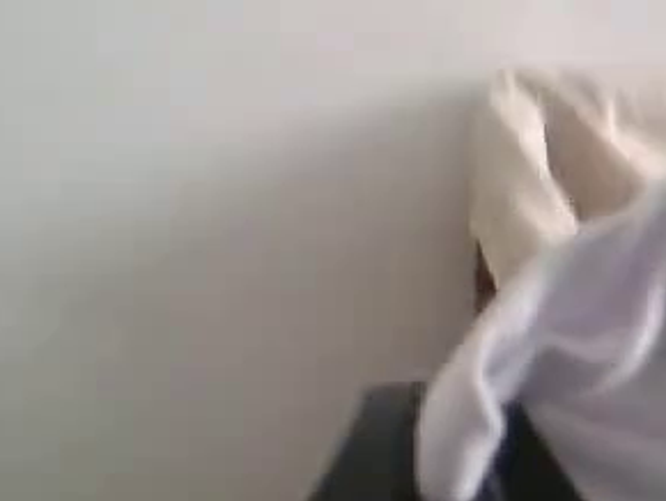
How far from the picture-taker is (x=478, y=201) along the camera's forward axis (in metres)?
0.46

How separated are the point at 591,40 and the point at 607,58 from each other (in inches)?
0.47

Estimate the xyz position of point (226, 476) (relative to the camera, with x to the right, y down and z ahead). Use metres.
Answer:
(-0.050, 0.108, 0.558)

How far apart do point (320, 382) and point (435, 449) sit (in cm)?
43.2

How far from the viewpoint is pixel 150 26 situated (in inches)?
16.52

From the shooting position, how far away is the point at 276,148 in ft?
1.50

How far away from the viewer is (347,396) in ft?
1.77

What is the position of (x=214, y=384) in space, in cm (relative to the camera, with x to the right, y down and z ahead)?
(-5.3, 6.0, 52.5)

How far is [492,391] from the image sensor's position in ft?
0.38

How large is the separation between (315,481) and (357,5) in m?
0.25

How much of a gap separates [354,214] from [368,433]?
1.245 ft

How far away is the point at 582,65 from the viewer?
45.4 centimetres

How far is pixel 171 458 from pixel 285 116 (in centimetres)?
18.7

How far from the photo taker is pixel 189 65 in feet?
1.42

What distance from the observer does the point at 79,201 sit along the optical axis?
46.0 cm

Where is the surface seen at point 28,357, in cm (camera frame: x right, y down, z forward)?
(-12.9, 4.5, 50.1)

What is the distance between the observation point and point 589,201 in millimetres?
459

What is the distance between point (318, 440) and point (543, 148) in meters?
0.20
